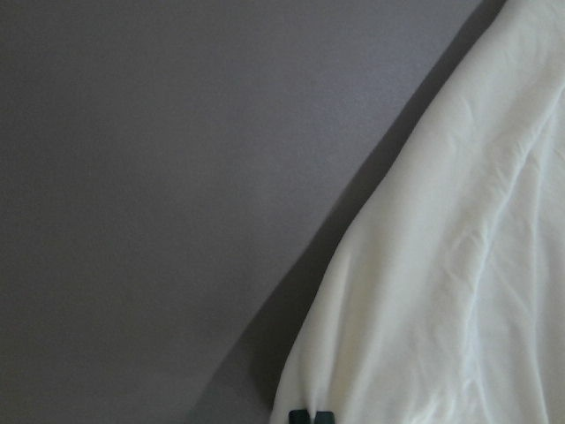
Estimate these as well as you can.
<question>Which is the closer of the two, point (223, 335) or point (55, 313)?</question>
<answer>Point (55, 313).</answer>
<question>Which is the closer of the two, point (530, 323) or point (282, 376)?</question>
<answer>Point (282, 376).</answer>
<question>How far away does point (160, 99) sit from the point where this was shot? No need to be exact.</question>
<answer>~15 centimetres.</answer>
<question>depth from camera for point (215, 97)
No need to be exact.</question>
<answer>~16 centimetres.</answer>
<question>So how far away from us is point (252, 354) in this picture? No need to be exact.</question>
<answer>~18 centimetres.</answer>
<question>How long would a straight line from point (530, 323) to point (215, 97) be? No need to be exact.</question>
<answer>~23 centimetres.</answer>
